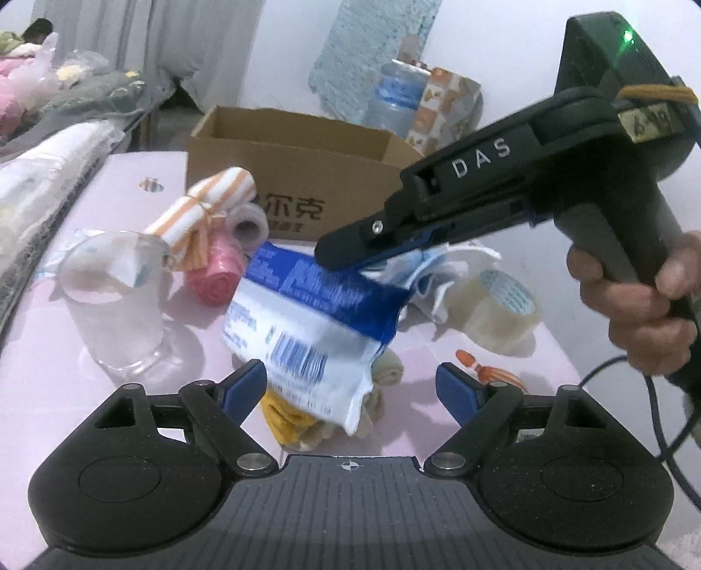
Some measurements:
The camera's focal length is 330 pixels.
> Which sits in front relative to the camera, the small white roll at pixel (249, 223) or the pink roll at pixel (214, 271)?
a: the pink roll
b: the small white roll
a
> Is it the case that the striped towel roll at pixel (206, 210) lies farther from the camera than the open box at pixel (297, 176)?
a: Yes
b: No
b
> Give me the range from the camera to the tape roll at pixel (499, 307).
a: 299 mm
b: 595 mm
a
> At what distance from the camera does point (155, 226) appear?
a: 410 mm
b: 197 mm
b
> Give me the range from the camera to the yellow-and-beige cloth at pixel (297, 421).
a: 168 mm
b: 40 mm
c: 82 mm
a
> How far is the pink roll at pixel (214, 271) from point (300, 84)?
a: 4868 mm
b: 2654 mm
b
